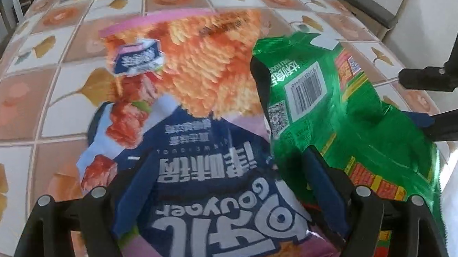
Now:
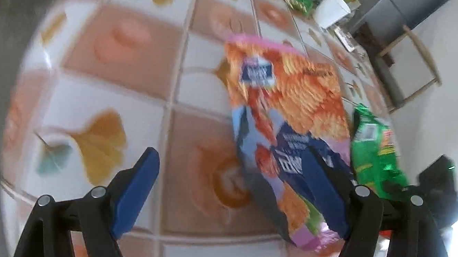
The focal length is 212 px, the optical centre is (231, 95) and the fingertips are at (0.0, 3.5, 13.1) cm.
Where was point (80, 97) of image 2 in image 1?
out of view
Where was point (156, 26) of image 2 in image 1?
[34, 77]
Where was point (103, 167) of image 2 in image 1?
out of view
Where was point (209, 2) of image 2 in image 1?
[91, 25]
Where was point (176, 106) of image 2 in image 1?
[40, 141]
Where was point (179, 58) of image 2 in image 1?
[48, 95]
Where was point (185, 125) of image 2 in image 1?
[46, 157]
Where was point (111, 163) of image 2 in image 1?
[1, 206]
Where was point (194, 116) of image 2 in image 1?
[56, 145]
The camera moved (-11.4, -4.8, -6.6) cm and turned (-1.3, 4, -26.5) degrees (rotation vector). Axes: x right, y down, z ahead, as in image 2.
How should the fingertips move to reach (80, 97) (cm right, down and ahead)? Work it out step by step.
Match in image 1: out of view, so can't triangulate
Depth ~ 12.6 cm
Right of the camera ~ -11.1 cm
Down from the camera ~ 0.2 cm
From the fingertips = (right, down, depth) - fingertips = (-11.1, 0.2, 12.6) - (0.0, 3.5, 13.1) = (-11.1, -3.3, -0.5) cm
Would the fingertips close on that exact spot? no
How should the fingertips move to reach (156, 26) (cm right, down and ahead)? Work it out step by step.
Match in image 1: (34, 77)
Lens distortion: too large to triangulate
Depth ~ 20.5 cm
Right of the camera ~ -7.9 cm
Down from the camera ~ -7.2 cm
From the fingertips = (right, down, depth) - fingertips = (-7.9, -7.2, 20.5) - (0.0, 3.5, 13.1) = (-7.9, -10.7, 7.4) cm
Would the fingertips close on that exact spot? no
